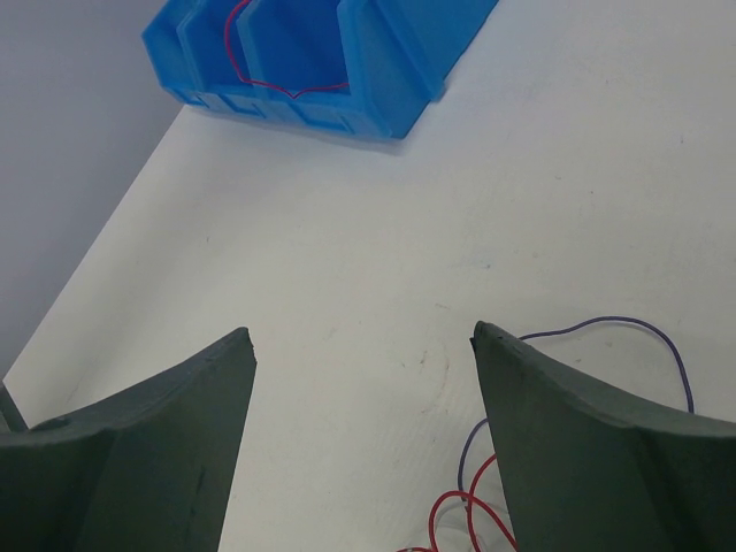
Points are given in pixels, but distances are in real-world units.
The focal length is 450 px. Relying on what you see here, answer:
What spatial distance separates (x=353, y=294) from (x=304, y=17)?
272 millimetres

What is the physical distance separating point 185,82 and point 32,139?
0.798 feet

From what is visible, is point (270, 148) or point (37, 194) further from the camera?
point (37, 194)

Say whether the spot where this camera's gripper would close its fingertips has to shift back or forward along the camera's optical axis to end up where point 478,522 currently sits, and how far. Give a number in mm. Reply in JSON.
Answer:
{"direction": "forward", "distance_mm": 63}

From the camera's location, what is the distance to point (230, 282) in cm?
41.5

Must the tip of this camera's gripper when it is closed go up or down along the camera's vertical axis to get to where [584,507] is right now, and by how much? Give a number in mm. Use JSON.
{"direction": "down", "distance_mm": 21}

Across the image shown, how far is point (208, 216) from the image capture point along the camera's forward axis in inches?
19.59

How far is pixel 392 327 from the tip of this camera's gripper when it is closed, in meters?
0.14

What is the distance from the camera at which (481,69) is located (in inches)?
14.18

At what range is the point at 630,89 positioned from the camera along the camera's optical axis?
10.92 inches

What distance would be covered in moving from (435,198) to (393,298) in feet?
0.26

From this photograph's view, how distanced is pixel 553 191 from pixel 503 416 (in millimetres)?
193

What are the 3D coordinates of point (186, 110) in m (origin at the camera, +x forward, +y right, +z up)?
(0.700, -0.287, 0.269)

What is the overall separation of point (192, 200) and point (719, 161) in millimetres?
501

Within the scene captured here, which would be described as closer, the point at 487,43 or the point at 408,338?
the point at 408,338

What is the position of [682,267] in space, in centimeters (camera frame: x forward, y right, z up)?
(21.6, 15.2, 0.7)

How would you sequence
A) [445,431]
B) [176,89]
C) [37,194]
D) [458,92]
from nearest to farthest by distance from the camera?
1. [445,431]
2. [458,92]
3. [176,89]
4. [37,194]

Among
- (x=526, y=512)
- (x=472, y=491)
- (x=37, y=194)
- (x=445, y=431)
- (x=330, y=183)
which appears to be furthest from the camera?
(x=37, y=194)

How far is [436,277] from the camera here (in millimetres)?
291

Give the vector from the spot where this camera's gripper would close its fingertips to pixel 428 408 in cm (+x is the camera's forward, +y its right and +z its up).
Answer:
(10.4, 3.5, -5.4)

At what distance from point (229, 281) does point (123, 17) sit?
54.6 centimetres

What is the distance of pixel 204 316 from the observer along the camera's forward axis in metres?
0.41

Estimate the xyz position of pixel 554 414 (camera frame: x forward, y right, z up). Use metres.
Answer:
(0.088, 0.036, -0.026)

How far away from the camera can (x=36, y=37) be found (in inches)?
24.15

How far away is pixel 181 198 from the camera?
1.837 ft

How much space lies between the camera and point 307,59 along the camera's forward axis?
0.43 meters

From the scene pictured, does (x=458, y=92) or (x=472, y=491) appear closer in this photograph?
(x=472, y=491)
